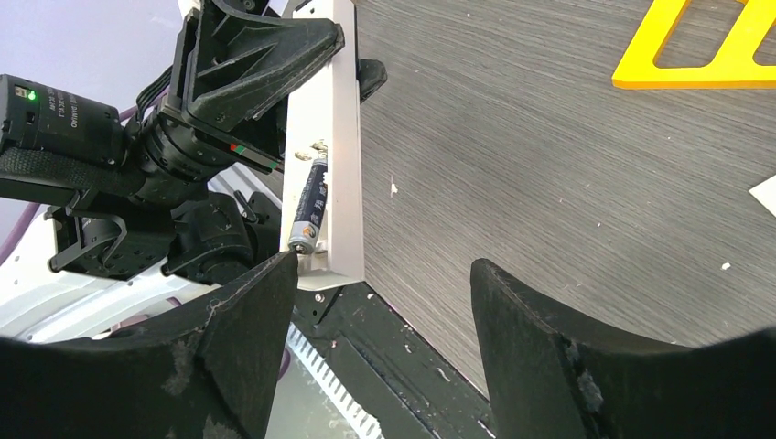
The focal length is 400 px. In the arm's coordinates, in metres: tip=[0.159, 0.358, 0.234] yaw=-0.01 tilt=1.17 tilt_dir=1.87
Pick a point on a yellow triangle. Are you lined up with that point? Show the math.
Yellow triangle: at (731, 72)
Where the gripper would land if lowered vertically: (540, 283)
Gap right in the picture ≈ 0.136 m
Gap up in the picture ≈ 0.134 m
Picture right, in the arm's axes = (cos(yaw), sin(yaw)) = (cos(-0.01), sin(-0.01)) = (1.000, -0.010)
Picture up, in the arm's axes = (-sin(yaw), cos(yaw)) = (0.010, 1.000)
Move = gap right * picture right + gap up * picture up = 0.136 * (1.000, -0.010) + 0.134 * (0.010, 1.000) = (0.137, 0.133) m
Goal = tip + move = (0.159, 0.358) + (0.137, 0.133) = (0.296, 0.491) m
Length of the move = sqrt(0.137^2 + 0.133^2) = 0.191 m
Lined up (within 0.02 m)? 0.191 >= 0.02, so no
